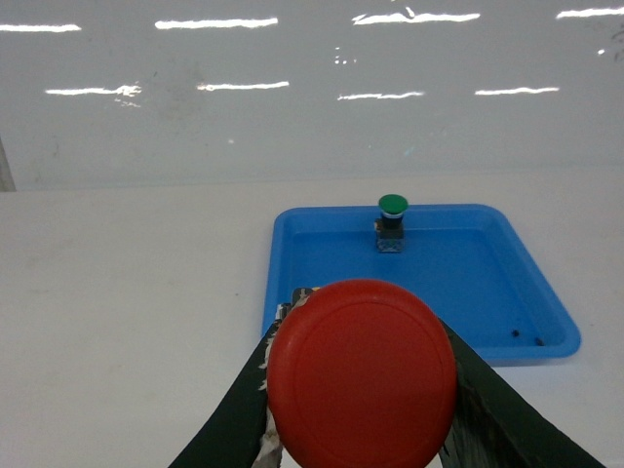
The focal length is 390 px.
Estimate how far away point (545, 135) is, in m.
0.709
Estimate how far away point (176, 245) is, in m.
0.563
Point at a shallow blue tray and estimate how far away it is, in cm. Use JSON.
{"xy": [464, 262], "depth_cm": 52.2}
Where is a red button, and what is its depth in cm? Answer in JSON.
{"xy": [363, 377], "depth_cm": 6.8}
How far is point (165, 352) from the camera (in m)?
0.428
